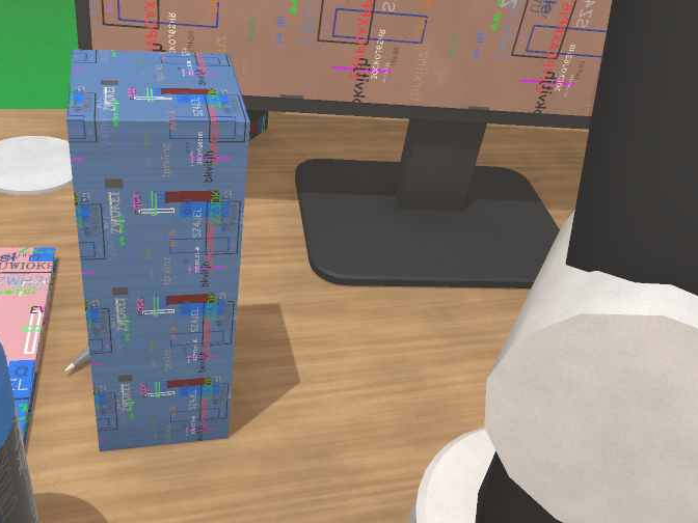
Between the monitor at (406,77) and the box at (159,238), which is at greater depth?
=> monitor
Which one is less deep in the scene, the coaster at (24,165) or point (669,462)?
=> point (669,462)
Would you say point (158,337) is behind point (4,487), depth-wise, from the camera's view? Write 1 for yes and 0 for no.
=> 1
Work out whether point (634,149) or point (149,393) is the more distant one.
=> point (149,393)
distance camera point (239,326)
[centimeters] Leave out the unit.
=> 49.2
Work out how far point (426,146) is from the camera's viewpoint. [centimeters] Leave out the unit.
=> 58.3
